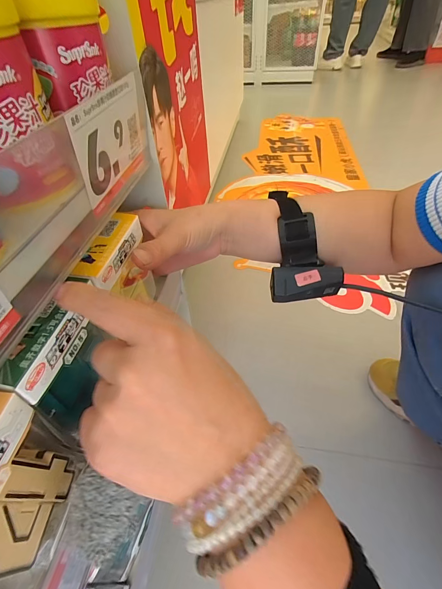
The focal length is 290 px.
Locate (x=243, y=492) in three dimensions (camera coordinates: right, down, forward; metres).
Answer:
(0.009, 0.083, 0.123)

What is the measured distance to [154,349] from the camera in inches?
5.06

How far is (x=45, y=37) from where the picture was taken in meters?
0.156

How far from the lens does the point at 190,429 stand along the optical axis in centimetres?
12.8

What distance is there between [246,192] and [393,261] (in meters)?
0.971

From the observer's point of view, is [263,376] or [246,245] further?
[263,376]

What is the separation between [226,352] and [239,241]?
41.5 centimetres

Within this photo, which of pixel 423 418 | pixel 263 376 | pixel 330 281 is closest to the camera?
pixel 330 281

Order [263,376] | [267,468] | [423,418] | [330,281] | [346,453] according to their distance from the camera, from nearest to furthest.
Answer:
1. [267,468]
2. [330,281]
3. [423,418]
4. [346,453]
5. [263,376]

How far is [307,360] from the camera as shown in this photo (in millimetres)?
662

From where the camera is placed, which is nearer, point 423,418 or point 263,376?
point 423,418

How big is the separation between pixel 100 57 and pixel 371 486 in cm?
64.4

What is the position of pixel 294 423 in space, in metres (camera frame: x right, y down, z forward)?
(0.141, 0.248, 0.564)

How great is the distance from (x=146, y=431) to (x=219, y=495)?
0.040 metres

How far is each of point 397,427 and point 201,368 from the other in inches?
22.15

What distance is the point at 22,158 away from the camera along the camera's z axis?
14.0cm

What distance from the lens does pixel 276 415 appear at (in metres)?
0.575

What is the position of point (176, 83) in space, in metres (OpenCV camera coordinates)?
(-0.088, -0.411, 0.574)

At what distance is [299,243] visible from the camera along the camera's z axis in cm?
28.9

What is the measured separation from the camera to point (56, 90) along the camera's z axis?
0.563 ft

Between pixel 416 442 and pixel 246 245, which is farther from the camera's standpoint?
pixel 416 442

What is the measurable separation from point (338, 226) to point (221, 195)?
0.949m

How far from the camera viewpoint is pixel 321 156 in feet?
4.664
